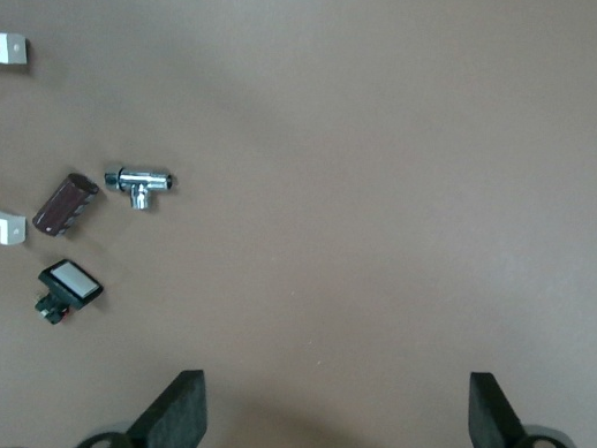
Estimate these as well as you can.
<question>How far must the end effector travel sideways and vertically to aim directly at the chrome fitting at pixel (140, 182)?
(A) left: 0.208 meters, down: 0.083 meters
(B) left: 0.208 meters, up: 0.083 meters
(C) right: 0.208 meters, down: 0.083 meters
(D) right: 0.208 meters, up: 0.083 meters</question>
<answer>(B) left: 0.208 meters, up: 0.083 meters</answer>
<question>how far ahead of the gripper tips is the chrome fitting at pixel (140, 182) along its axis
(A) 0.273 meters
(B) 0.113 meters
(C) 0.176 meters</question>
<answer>(A) 0.273 meters</answer>
